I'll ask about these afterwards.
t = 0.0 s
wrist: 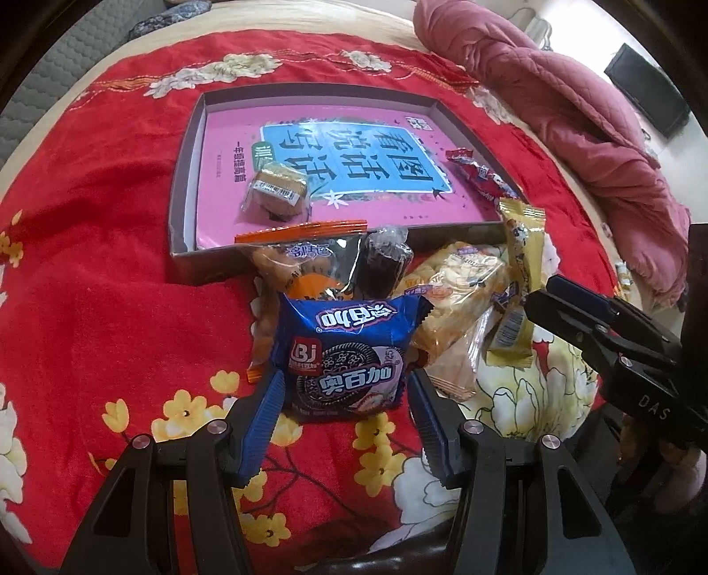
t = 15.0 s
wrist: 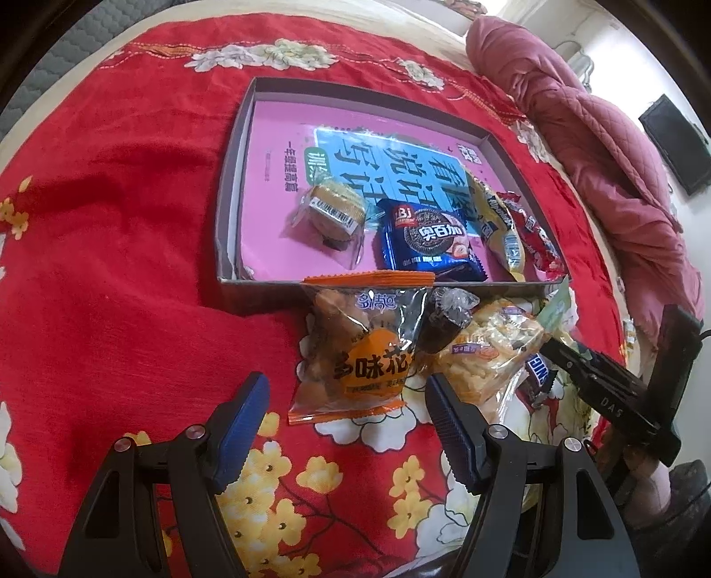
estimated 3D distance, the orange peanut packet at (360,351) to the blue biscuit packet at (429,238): 9.1cm.
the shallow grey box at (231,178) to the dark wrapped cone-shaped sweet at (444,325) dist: 15.3cm.
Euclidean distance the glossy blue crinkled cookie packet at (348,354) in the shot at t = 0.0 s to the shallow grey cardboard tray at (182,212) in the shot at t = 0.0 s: 13.7cm.
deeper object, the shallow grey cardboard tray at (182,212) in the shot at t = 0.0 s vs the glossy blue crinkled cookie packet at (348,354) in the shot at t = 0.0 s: The shallow grey cardboard tray.
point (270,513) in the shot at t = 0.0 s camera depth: 9.8cm.
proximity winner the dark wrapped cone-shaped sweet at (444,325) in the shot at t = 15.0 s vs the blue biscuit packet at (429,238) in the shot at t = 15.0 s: The dark wrapped cone-shaped sweet.
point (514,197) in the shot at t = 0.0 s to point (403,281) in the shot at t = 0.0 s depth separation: 3.6cm.
